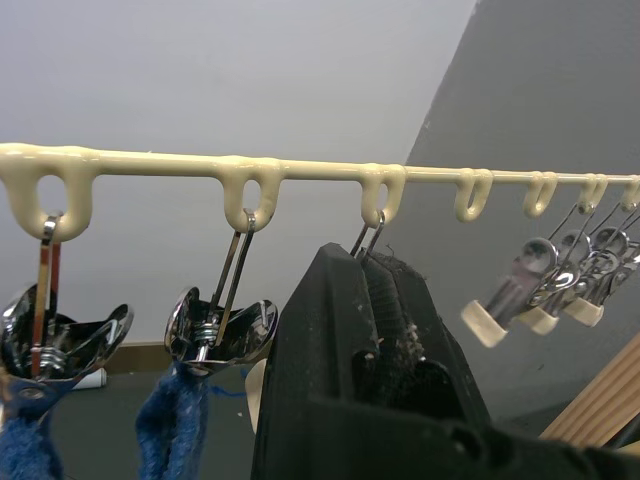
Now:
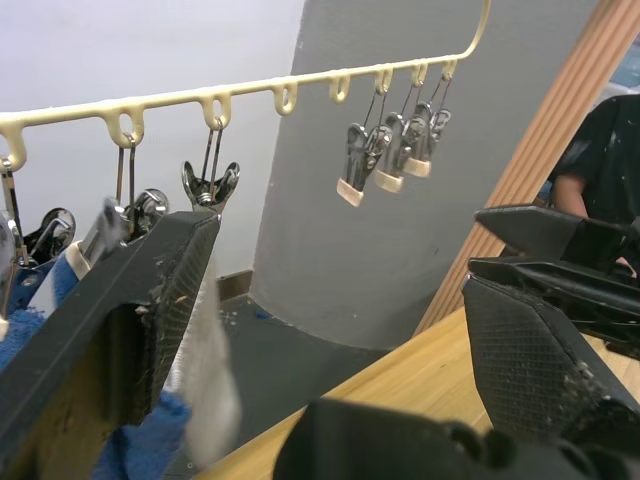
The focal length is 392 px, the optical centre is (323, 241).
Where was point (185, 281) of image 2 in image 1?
on the gripper
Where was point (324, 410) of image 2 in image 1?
on the gripper
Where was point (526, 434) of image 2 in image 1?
on the gripper
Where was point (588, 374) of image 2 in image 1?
on the gripper
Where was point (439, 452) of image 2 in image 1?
on the gripper
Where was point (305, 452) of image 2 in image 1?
on the gripper
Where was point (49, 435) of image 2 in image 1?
on the gripper
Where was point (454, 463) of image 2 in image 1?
on the gripper
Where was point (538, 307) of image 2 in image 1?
on the gripper
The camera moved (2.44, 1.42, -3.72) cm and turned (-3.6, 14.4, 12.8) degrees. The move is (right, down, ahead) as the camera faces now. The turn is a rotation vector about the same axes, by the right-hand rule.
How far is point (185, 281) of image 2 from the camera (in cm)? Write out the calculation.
Match in image 1: it moves with the camera, so can't triangulate
Depth by eye ~ 7.4 cm
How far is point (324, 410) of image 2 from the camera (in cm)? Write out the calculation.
Match in image 1: it moves with the camera, so can't triangulate
Depth by eye ~ 5.3 cm
